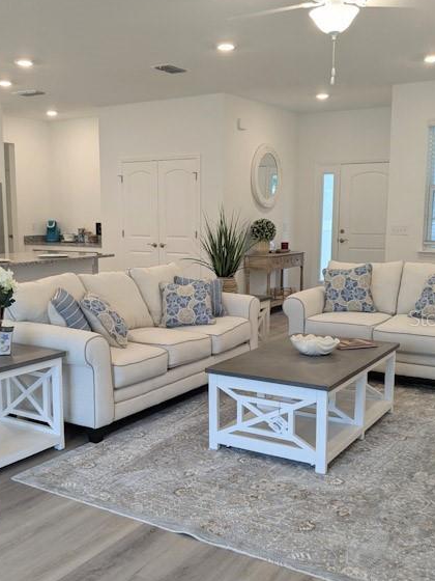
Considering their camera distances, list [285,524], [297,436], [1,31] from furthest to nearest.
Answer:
[1,31] > [297,436] > [285,524]

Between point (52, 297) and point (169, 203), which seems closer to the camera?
point (52, 297)

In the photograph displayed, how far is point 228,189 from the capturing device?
7.77 metres

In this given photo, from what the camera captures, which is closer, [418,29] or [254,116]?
[418,29]

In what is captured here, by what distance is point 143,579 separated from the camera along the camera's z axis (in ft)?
7.63

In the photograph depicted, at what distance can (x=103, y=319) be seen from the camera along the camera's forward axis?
406 centimetres

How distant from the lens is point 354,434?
3.71 m

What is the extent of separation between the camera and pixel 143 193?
829cm

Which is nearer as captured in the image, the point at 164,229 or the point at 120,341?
the point at 120,341

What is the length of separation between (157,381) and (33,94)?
483cm

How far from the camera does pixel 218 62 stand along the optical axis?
5.99 metres

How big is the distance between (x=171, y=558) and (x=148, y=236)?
20.1 ft

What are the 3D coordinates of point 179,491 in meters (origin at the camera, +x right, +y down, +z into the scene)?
(-0.18, 0.96, 3.05)

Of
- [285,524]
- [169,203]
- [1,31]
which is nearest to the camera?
[285,524]

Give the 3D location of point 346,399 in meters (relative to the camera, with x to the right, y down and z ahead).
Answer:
(0.87, 0.74, 4.37)

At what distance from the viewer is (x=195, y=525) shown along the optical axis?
271 centimetres

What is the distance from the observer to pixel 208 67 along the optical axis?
20.4 ft

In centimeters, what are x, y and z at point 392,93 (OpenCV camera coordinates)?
(199, -224, 757)

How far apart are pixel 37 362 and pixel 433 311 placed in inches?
126

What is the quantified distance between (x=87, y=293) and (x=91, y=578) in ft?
7.95

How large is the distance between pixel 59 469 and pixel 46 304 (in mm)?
1157

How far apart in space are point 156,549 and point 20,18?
3.70m

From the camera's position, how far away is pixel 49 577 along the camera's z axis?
7.60ft
